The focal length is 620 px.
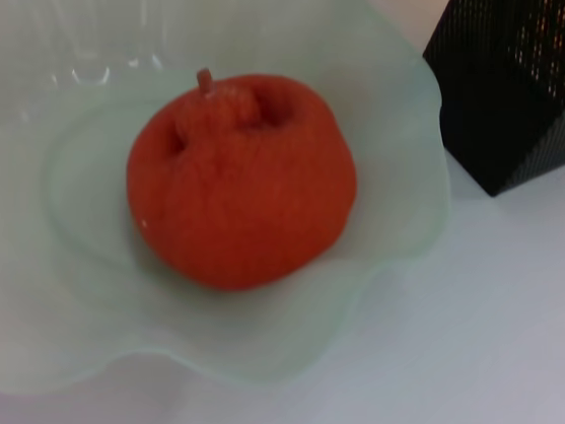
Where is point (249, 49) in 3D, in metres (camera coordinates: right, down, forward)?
(-0.016, -0.079, 0.298)

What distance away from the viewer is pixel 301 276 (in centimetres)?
23.8

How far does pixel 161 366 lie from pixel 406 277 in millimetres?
109

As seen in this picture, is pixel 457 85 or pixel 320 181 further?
pixel 457 85

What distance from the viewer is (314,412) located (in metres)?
0.227

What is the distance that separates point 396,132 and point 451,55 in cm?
5.8

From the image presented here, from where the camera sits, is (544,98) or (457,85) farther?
(457,85)

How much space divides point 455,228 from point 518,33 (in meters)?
0.088

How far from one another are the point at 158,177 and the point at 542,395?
0.170 metres

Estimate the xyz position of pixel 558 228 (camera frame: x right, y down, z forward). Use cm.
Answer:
(13.0, 0.8, 29.9)

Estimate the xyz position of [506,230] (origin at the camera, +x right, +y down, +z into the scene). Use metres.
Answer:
(0.104, 0.009, 0.293)

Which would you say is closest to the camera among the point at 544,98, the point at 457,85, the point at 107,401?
the point at 107,401

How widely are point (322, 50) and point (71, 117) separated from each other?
0.119 metres

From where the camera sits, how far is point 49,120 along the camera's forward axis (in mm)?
279

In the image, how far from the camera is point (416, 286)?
0.266 meters

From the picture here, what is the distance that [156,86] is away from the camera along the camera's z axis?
30.0 centimetres

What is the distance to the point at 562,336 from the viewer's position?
0.265m

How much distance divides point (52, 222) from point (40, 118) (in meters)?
0.057

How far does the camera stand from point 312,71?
0.286 meters

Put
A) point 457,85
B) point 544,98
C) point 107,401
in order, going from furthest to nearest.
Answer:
point 457,85 → point 544,98 → point 107,401

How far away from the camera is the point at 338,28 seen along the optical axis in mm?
280

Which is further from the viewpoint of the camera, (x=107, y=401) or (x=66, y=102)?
(x=66, y=102)

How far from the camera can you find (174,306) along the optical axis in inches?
9.39
